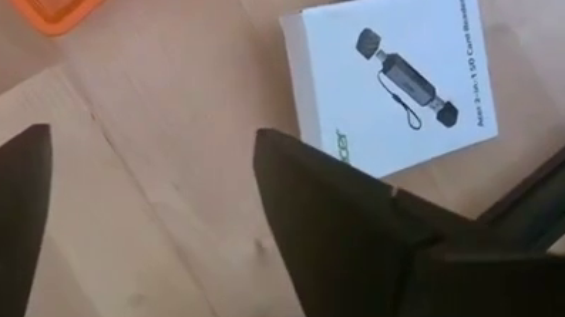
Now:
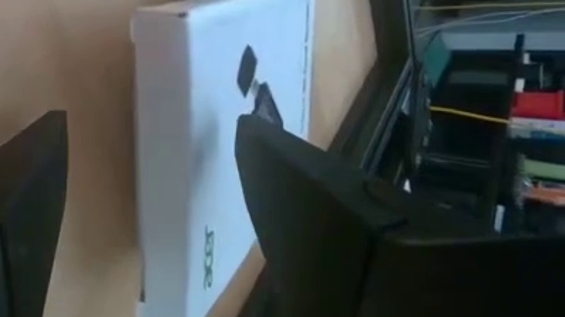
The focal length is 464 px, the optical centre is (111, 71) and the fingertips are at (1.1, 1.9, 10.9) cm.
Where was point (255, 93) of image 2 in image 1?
[382, 58]
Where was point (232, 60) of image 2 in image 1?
[350, 37]
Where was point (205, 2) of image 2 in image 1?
[332, 8]
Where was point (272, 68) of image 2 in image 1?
[404, 44]
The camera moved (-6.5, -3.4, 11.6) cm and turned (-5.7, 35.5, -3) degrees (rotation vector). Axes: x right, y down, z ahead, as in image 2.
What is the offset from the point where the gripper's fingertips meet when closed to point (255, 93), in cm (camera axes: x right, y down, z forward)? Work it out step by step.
Same point in image 1: (382, 58)
Lens distortion: small
Corrected for the turn = (382, 58) rotated by (5.7, -35.5, 3) degrees = (71, 20)
Shift in x = 71 - 255 = -184 px
Pixels from centre = 71 - 111 = -40 px
Depth = (focal length × move right - pixels from centre × move ahead) / shift = (464 × (-6.5) - (-40) × 11.6) / (-184) = (-3016 - (-464)) / (-184) = -2552 / (-184) = 13.9 cm
Right of the camera = (x - centre x) × depth / focal length = (255 - 111) × 13.9 / 464 = 4.3 cm
Down from the camera = (y - centre y) × depth / focal length = (93 - 71) × 13.9 / 464 = 0.7 cm
Offset = (right, down, depth) - fingertips = (4.3, 0.7, 13.9) - (1.1, 1.9, 10.9) = (3.2, -1.2, 3.0) cm
Between the fingers? no
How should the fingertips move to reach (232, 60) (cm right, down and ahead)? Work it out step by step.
Same point in image 1: (350, 37)
Lens distortion: small
Corrected for the turn = (350, 37) rotated by (5.7, -35.5, 3) degrees = (47, -1)
Shift in x = 47 - 232 = -185 px
Pixels from centre = 47 - 111 = -64 px
Depth = (focal length × move right - pixels from centre × move ahead) / shift = (464 × (-6.5) - (-64) × 11.6) / (-185) = (-3016 - (-742.4)) / (-185) = -2273.6 / (-185) = 12.3 cm
Right of the camera = (x - centre x) × depth / focal length = (232 - 111) × 12.3 / 464 = 3.2 cm
Down from the camera = (y - centre y) × depth / focal length = (60 - 71) × 12.3 / 464 = -0.3 cm
Offset = (right, down, depth) - fingertips = (3.2, -0.3, 12.3) - (1.1, 1.9, 10.9) = (2.1, -2.2, 1.4) cm
Between the fingers? no
